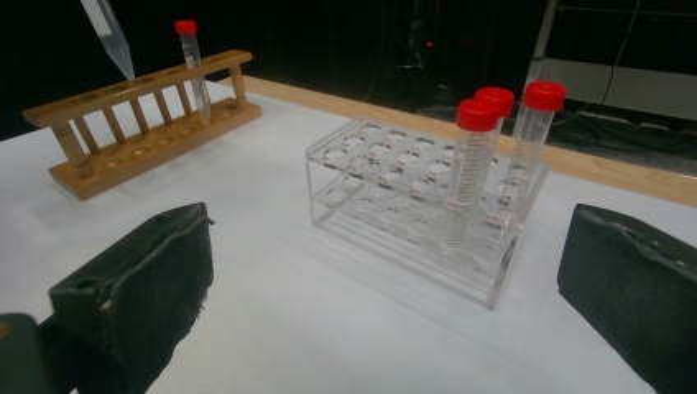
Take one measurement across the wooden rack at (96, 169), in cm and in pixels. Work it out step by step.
Actual span ≈ 21.5 cm
Edges: (64, 152), (245, 99)
Span in pixels = √((245 - 64)² + (152 - 99)²) = 189 px
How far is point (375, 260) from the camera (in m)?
0.27
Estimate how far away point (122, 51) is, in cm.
26.0
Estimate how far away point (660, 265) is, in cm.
6.5
